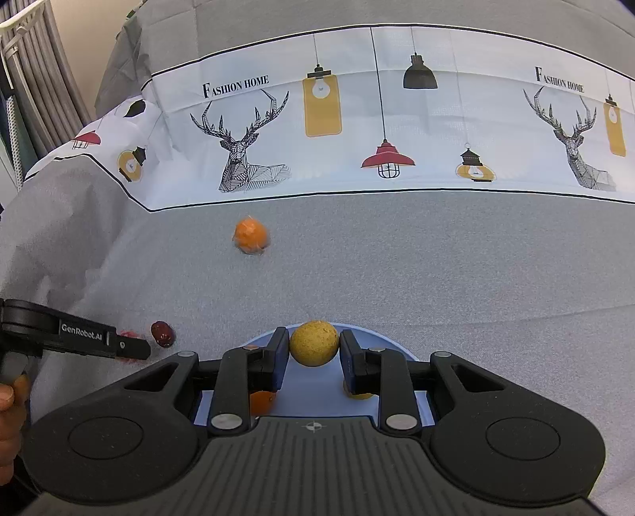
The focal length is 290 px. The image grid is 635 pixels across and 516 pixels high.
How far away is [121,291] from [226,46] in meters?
0.418

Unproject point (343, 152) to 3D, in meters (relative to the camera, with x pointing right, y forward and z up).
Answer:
(0.045, 0.420, 0.162)

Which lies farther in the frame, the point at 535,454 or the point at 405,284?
the point at 405,284

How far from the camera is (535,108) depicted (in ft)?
1.112

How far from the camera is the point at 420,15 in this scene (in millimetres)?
326

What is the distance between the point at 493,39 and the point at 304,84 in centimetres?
32.8

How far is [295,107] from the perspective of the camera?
0.430 m

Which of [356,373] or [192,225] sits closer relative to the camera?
[356,373]

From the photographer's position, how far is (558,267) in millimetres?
243

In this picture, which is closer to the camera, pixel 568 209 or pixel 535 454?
pixel 535 454

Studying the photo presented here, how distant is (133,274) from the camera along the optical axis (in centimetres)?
34.6

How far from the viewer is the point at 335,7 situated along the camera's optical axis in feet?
1.135

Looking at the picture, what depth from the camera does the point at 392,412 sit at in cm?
6.2

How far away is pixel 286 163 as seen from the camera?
1.437ft

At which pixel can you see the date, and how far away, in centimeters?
[162,333], 25.8 centimeters

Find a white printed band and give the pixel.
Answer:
[357,118]

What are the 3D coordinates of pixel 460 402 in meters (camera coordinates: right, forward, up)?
(0.035, 0.060, -0.033)

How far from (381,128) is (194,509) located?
46.1 cm

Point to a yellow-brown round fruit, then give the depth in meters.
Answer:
(313, 343), 0.123 meters

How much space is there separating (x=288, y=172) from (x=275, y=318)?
24.3cm

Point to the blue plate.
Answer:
(258, 339)
